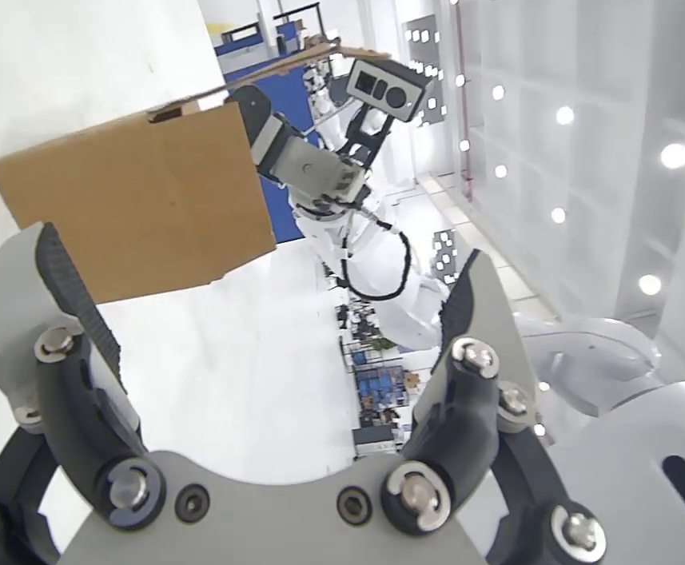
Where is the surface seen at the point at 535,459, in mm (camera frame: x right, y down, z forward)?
(36, 33, 82)

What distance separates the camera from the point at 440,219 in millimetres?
7649

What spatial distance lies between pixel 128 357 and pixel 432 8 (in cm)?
806.1

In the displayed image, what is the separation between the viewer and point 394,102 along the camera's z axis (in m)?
0.320

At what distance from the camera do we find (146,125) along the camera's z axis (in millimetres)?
149

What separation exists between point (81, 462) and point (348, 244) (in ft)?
1.116

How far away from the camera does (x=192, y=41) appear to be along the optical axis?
45.3cm

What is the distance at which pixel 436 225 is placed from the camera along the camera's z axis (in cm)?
765.6

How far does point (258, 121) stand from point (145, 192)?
14.1cm

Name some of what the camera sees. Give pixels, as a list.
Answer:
- black cable (407, 263)

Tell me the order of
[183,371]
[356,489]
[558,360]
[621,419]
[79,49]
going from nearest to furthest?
[356,489], [79,49], [183,371], [621,419], [558,360]

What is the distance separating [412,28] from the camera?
658.5 centimetres

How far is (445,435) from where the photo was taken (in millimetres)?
73

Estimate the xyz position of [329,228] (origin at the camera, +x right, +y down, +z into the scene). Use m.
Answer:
(-0.011, -0.050, 0.355)

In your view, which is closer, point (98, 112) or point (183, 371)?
point (98, 112)

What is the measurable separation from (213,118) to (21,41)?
5.12 inches

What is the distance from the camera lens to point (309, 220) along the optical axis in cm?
35.6

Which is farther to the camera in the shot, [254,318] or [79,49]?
[254,318]
